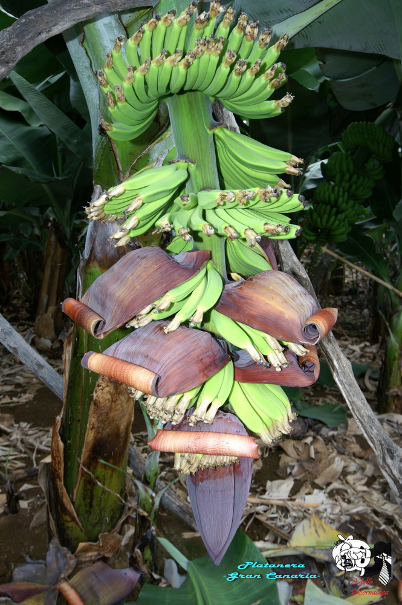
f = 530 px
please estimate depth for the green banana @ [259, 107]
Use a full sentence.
From the lens, the green banana @ [259, 107] is about 37.1 inches away.
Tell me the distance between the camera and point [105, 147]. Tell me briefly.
Point [105, 147] lies at roughly 49.7 inches from the camera.
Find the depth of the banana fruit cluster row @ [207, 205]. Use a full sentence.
Relative to the camera, the banana fruit cluster row @ [207, 205] sits at a depth of 33.9 inches.
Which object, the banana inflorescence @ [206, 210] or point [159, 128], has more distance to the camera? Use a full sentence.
Of the pair the banana inflorescence @ [206, 210] and point [159, 128], the one farther out is point [159, 128].
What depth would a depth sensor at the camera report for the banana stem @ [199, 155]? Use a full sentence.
Looking through the camera, the banana stem @ [199, 155] is about 34.6 inches away.
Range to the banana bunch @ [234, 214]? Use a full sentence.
The banana bunch @ [234, 214] has a depth from the camera of 35.5 inches.
